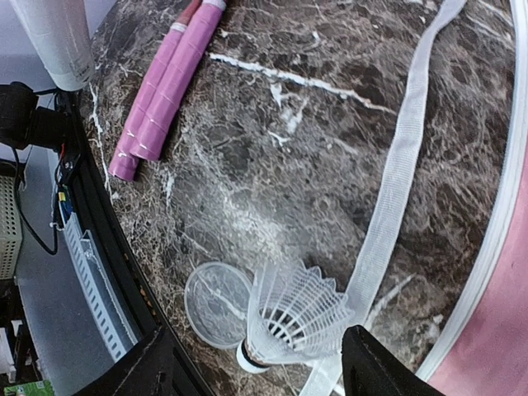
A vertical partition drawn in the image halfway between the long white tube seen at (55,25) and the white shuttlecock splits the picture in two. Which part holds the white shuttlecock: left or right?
right
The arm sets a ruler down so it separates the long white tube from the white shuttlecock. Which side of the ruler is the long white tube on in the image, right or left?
left
